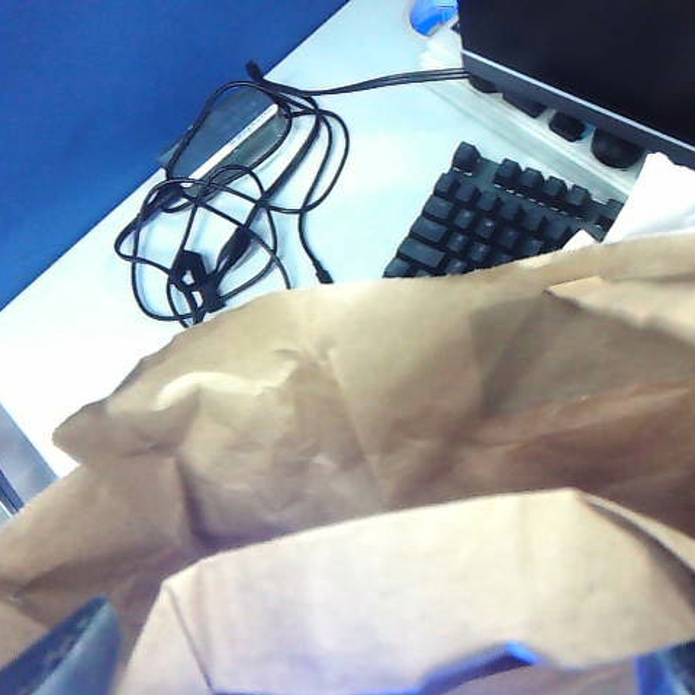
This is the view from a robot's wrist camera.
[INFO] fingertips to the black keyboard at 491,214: 43.3 cm
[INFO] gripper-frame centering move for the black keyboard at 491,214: 4.4 cm right, 9.5 cm down
